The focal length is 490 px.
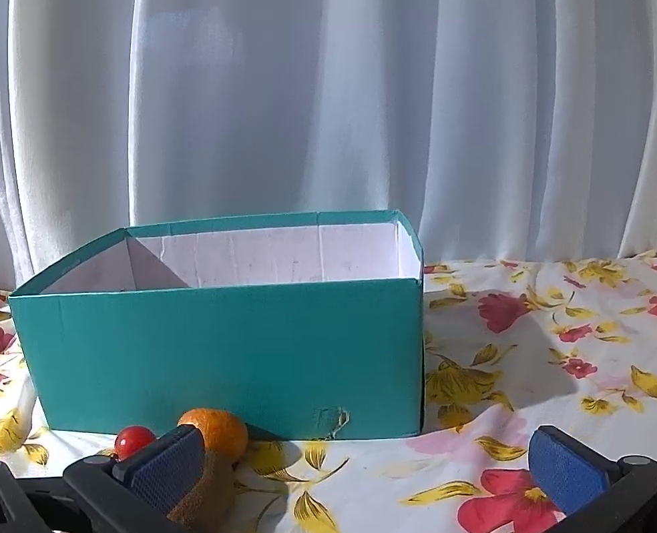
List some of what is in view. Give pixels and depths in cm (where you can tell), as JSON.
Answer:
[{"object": "kiwi", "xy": [205, 504], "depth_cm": 22.0}, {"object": "box", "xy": [226, 347], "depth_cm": 29.0}, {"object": "tomato", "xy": [133, 441]}]

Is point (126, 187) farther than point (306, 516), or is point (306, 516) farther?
point (126, 187)

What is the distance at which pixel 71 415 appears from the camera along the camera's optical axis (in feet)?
1.051

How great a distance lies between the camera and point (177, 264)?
0.495 meters

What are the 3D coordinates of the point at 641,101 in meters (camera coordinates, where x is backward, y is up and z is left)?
(-0.572, 0.244, -0.431)

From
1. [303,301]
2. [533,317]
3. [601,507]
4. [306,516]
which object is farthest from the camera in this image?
[533,317]

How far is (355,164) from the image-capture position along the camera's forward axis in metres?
0.571

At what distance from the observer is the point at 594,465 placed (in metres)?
0.087

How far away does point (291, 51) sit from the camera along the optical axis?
0.524m

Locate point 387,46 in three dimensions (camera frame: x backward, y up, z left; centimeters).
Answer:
(-52.0, 24.9, -6.2)

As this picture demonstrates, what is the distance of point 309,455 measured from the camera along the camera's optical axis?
0.294m

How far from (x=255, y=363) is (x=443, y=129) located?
1.285 ft

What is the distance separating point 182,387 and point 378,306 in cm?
13.4

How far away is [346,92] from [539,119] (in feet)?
0.791

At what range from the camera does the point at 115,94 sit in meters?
0.513

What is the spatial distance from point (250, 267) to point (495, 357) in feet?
0.814

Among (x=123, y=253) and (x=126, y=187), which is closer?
(x=123, y=253)

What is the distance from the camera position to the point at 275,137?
21.84 inches
